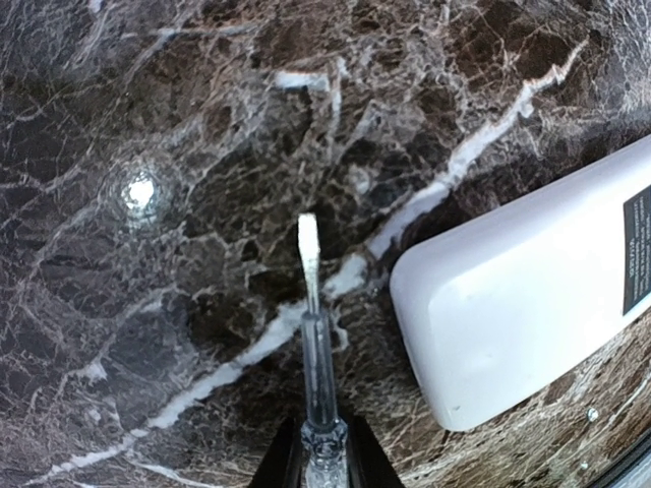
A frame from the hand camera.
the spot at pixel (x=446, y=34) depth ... 68 mm.
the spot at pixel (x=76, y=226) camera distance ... 72 mm.
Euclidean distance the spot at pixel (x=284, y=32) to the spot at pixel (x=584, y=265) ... 88 mm.
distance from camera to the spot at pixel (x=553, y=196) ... 68 mm.
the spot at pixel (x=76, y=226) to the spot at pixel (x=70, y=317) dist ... 27 mm.
